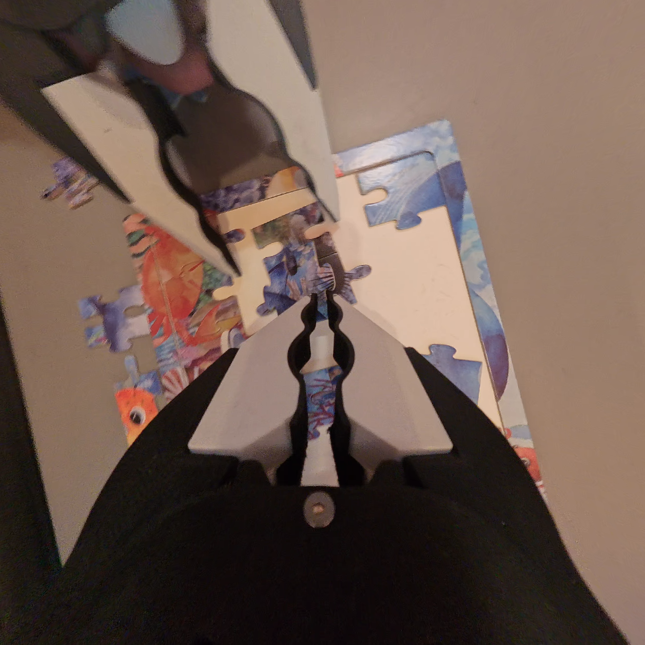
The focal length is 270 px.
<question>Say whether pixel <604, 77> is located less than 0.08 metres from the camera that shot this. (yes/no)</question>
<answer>No</answer>
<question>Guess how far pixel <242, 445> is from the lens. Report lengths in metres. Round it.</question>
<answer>0.06 metres</answer>
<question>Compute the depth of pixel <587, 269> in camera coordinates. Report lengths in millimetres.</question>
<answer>156 millimetres</answer>
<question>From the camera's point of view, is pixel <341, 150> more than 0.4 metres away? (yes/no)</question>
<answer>No</answer>
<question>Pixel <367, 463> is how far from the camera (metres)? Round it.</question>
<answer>0.07 metres</answer>
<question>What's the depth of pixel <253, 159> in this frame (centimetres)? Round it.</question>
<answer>17 centimetres</answer>
